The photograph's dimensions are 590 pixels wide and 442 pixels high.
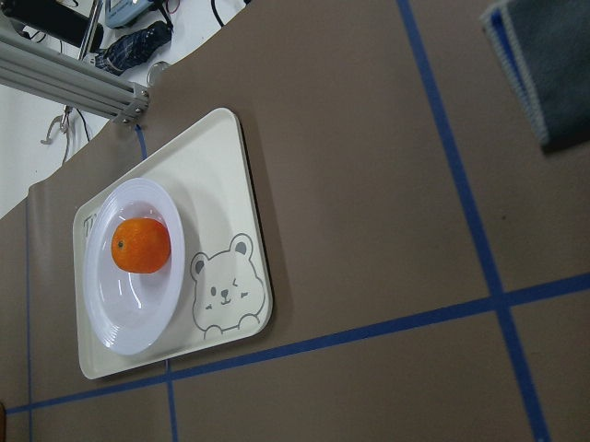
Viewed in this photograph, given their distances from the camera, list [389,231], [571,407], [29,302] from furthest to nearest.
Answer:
[29,302], [389,231], [571,407]

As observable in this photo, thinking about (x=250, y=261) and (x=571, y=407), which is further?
(x=250, y=261)

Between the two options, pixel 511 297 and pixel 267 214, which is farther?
pixel 267 214

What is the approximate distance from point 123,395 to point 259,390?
0.829 feet

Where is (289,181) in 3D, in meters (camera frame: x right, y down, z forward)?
(-0.006, -0.039, 0.441)

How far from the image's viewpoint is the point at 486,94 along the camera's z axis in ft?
1.08

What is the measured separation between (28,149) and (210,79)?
85.7cm

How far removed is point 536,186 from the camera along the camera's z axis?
0.30 meters

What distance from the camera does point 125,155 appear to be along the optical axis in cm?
63.9

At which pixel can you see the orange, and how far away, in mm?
(140,247), 506 mm

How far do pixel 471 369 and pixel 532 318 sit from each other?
0.06m

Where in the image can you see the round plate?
(119, 319)

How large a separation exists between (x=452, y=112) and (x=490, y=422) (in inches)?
9.25

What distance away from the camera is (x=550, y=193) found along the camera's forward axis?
296 mm

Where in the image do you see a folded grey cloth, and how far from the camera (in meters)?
(554, 64), 0.293 meters

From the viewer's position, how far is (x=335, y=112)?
1.366 ft

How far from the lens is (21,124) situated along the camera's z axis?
47.05 inches

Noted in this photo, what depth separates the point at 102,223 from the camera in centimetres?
60.7

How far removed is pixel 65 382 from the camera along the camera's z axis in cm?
67.4

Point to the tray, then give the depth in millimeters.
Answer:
(230, 185), 494 millimeters

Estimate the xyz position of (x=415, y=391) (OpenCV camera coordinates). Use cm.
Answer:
(9.4, 13.7, 33.7)
